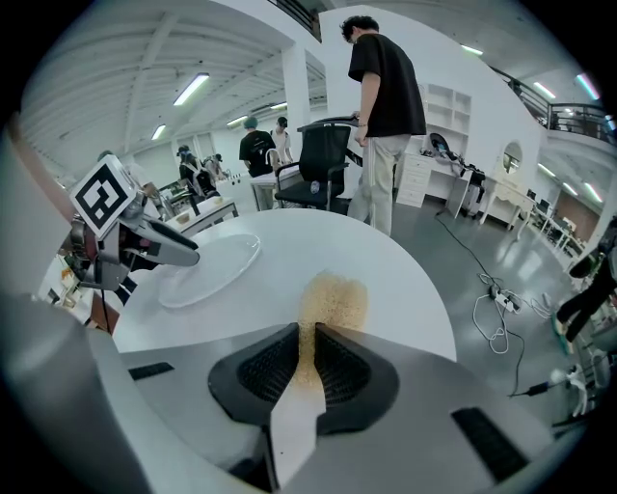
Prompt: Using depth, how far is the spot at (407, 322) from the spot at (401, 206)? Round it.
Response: 89 in

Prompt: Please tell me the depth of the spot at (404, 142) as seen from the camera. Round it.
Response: 26 in

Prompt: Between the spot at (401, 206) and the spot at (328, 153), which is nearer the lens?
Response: The spot at (328, 153)

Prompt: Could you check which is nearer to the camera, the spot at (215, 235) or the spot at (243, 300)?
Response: The spot at (243, 300)

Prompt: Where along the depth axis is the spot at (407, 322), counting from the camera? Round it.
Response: 5 in

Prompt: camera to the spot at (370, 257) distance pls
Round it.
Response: 8 in

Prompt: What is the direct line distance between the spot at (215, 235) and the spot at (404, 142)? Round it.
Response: 42 in

